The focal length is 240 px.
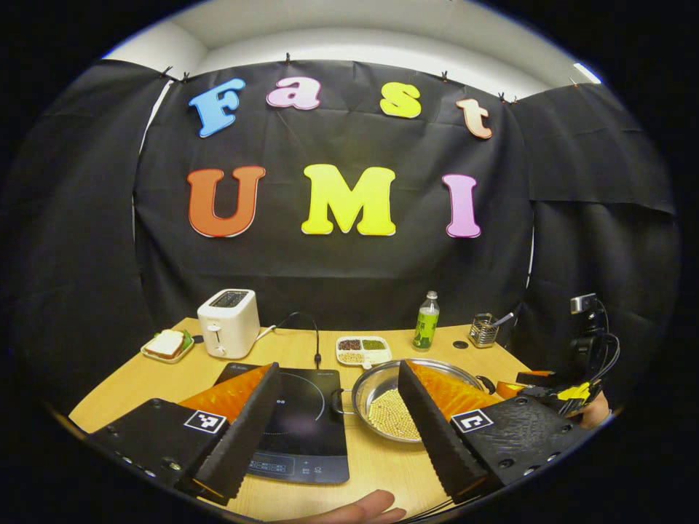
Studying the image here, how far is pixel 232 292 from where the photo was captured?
25.07 inches

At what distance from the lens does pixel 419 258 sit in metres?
0.836

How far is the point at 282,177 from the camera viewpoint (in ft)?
2.500

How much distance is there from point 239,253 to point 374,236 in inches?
19.28

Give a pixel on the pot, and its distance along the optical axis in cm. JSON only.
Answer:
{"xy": [376, 378], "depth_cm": 41.2}

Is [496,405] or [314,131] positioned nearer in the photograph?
[496,405]

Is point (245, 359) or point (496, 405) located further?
point (245, 359)

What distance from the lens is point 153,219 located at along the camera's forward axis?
63.9cm

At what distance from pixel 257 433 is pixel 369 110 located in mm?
1060

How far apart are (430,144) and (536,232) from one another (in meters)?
0.654

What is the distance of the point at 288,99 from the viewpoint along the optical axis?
709 millimetres

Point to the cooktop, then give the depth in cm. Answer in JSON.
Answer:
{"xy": [303, 429], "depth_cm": 28.4}

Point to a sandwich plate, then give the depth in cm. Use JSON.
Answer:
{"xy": [167, 345], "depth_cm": 43.5}

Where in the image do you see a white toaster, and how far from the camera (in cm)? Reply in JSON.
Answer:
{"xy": [228, 321], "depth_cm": 48.2}

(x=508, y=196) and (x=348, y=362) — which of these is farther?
(x=508, y=196)

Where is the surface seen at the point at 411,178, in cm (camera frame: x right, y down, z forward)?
(24.0, -36.4, 82.2)

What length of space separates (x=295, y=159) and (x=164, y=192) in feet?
1.776

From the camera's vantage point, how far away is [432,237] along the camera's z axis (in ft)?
2.734

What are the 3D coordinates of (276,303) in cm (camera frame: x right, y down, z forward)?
(-26.2, 16.7, 79.3)

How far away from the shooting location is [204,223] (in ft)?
2.340

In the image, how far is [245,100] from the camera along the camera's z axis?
0.676 m
